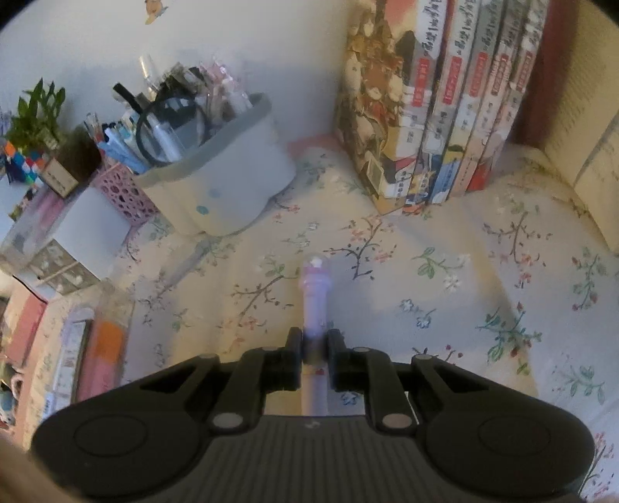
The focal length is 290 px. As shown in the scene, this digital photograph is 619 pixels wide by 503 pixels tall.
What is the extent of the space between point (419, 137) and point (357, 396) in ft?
0.510

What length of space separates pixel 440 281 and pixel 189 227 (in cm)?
23.3

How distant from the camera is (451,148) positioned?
0.539 feet

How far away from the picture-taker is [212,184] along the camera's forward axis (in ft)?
0.699

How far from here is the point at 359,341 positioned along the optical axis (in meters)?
0.164

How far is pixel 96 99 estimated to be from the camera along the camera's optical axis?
250mm

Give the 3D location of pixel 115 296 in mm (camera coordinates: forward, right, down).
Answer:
(275, -226, 31)

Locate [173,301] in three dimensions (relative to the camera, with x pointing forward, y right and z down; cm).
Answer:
(23.8, -12.5, 2.9)

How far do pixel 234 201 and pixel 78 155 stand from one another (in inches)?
10.49

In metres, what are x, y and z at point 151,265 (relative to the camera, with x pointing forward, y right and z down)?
(0.284, -0.178, -0.004)

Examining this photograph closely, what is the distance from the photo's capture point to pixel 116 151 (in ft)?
0.628

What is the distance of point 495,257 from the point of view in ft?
0.526

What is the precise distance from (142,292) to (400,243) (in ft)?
0.825

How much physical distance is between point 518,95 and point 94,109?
1.508ft

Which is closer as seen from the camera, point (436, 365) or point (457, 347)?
point (436, 365)

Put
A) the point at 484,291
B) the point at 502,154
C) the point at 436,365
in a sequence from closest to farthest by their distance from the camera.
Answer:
the point at 436,365
the point at 484,291
the point at 502,154

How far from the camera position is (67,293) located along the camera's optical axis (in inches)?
12.88

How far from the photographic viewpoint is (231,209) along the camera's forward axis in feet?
0.774

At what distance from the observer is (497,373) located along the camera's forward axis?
0.123 meters

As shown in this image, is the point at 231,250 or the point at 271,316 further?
the point at 231,250

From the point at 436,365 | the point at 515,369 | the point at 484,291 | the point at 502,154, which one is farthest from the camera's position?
the point at 502,154

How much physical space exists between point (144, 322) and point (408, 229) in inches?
9.59
